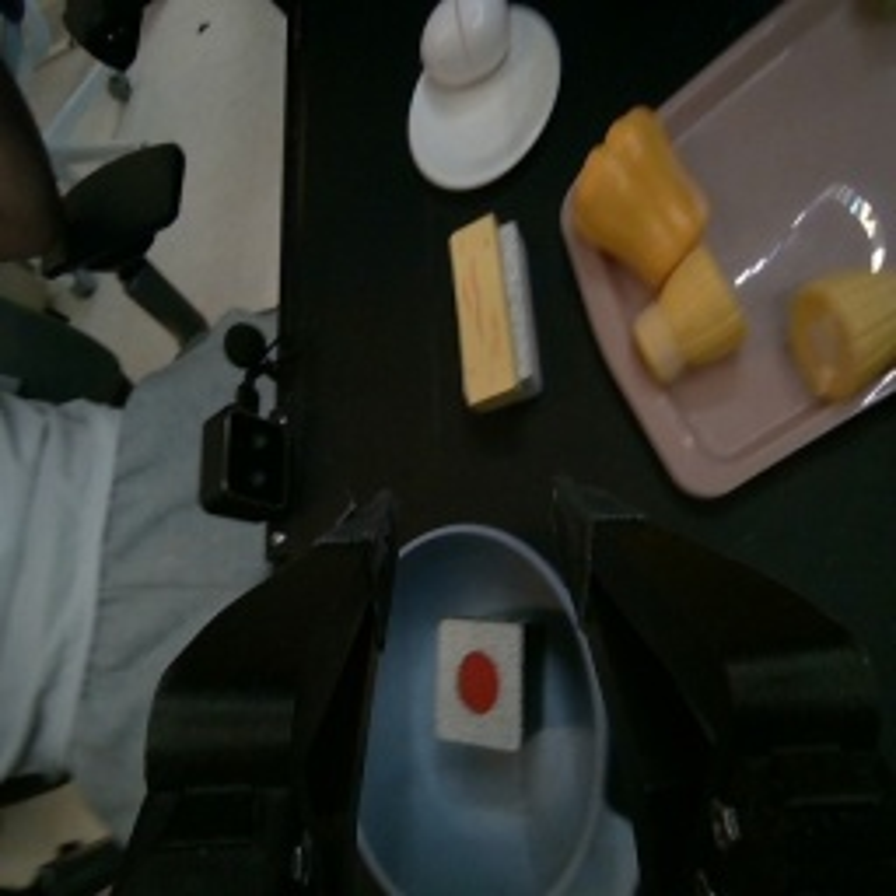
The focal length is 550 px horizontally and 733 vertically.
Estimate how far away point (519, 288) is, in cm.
29.7
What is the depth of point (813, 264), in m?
0.251
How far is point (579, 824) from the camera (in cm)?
21.8
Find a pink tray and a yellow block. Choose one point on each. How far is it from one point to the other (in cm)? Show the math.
Pink tray: at (813, 264), depth ≈ 25.1 cm
Yellow block: at (488, 313), depth ≈ 29.0 cm
Offset across the image ≈ 14.8 cm
Depth offset = 29.0 - 25.1 = 3.9 cm
Total distance = √(offset across the image² + depth offset²) = √(14.8² + 3.9²) = 15.3 cm
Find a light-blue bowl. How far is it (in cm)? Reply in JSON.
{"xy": [407, 754], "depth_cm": 27.5}
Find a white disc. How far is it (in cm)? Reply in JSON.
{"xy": [477, 103], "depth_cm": 35.3}
